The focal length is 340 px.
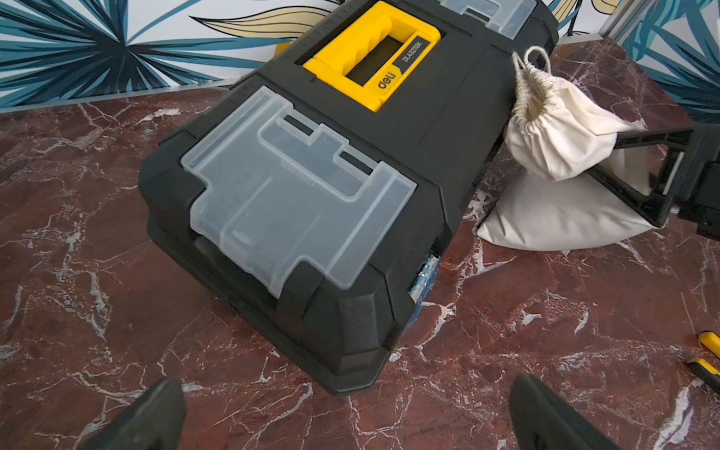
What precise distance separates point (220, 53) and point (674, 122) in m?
0.74

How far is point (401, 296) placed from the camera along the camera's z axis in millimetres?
200

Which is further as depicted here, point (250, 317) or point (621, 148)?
point (621, 148)

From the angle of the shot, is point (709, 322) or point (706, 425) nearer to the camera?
point (706, 425)

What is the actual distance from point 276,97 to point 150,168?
0.09m

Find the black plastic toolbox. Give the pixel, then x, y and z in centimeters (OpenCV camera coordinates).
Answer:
(334, 208), at (-1.5, -1.0, 20.4)

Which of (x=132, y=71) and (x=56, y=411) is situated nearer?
(x=56, y=411)

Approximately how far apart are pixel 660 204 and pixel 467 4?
0.23 metres

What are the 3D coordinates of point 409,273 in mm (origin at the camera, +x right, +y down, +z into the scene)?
(28, 26, 206)

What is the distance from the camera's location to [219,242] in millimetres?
195

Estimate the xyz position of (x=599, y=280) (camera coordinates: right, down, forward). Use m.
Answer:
(0.283, 0.060, 0.425)

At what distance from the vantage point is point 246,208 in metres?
0.20

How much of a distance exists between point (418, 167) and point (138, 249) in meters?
0.31

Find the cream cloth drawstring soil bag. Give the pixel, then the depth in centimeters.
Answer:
[561, 140], 26.2 centimeters

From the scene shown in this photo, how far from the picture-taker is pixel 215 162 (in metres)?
0.21

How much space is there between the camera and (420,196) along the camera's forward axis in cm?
22.0

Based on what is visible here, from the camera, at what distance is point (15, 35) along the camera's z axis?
370mm

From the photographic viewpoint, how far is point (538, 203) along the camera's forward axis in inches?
13.44

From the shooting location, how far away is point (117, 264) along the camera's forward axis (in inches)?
13.85
